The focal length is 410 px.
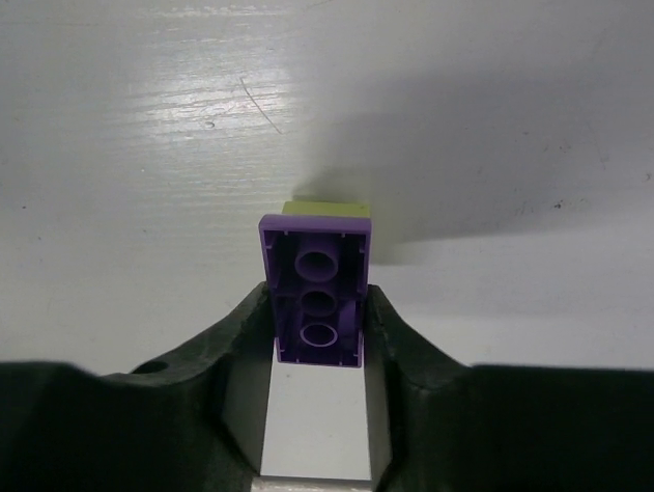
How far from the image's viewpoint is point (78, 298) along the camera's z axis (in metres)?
0.20

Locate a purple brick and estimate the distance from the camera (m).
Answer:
(316, 297), 0.142 m

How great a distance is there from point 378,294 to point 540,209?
7.2 cm

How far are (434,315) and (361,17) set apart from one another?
0.425ft

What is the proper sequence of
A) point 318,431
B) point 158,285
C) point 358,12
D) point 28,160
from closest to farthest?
1. point 358,12
2. point 28,160
3. point 158,285
4. point 318,431

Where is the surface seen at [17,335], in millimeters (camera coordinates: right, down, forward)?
(-171, 50, 226)

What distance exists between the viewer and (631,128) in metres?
0.13

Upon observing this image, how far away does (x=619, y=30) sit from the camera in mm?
111

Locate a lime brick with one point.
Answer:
(329, 210)

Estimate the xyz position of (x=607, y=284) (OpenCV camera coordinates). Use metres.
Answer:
(0.120, 0.017, 0.170)

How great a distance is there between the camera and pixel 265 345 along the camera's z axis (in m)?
0.12

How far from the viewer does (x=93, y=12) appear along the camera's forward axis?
4.71 inches

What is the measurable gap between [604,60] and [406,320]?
0.13 m

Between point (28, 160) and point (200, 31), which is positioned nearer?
point (200, 31)

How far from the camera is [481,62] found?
0.12 m

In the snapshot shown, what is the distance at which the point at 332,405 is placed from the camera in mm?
246

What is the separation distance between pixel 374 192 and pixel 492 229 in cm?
4.9

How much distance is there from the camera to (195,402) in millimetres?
63

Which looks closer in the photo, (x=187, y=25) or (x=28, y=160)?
(x=187, y=25)
